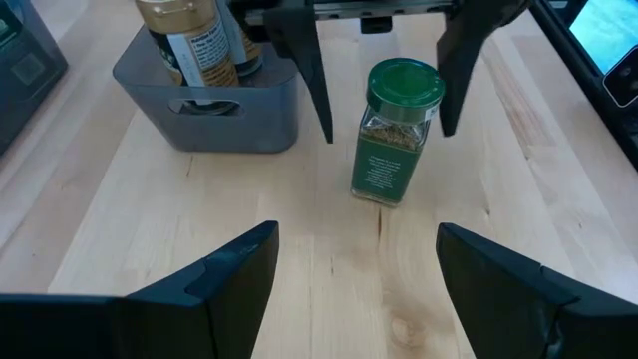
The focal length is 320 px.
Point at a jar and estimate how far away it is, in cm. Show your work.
Position in the image: (392, 130)
Endpoints: (362, 119), (424, 140)
Size in pixels = √((424 − 362)² + (140 − 119)²) = 65 px
True size ≈ 3.9 cm
Depth = focal length × true size ÷ size in pixels = 320 × 3.9 ÷ 65 = 19.2 cm
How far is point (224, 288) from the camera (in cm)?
6.8
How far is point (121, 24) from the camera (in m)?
0.414
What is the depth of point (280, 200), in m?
0.262
